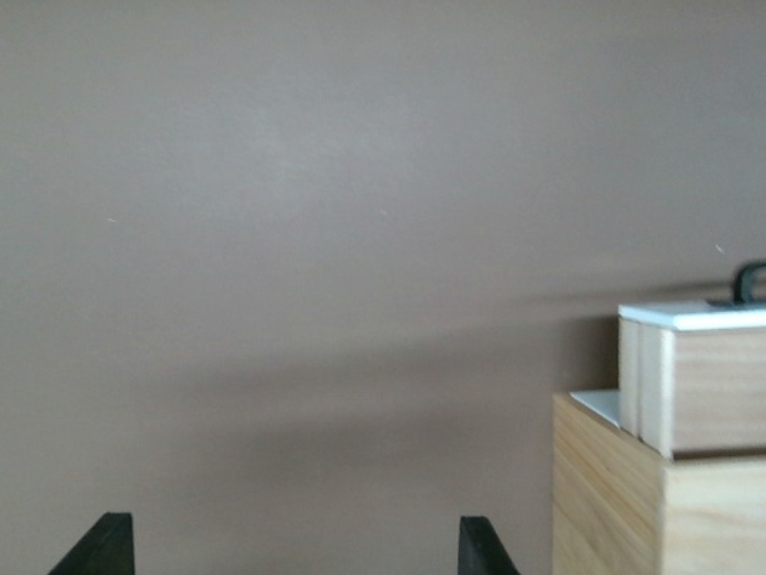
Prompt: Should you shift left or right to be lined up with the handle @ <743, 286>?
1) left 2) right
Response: 2)

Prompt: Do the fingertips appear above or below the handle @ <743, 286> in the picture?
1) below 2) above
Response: 1)

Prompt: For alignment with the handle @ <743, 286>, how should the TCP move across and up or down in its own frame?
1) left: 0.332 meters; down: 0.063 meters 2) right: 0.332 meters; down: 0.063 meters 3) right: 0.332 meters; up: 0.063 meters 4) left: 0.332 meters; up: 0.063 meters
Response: 3)

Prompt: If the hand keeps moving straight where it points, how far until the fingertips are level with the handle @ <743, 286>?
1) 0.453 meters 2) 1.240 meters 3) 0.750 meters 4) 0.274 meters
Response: 4)

